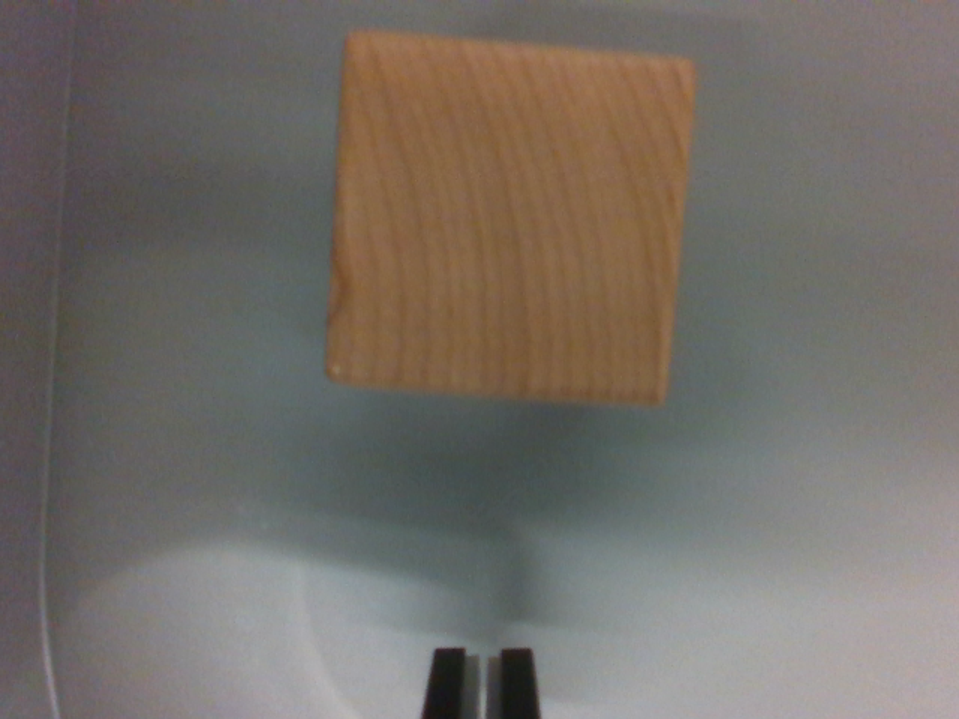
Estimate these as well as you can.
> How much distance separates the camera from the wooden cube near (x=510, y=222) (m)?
0.114
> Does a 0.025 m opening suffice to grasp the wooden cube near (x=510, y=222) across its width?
No.
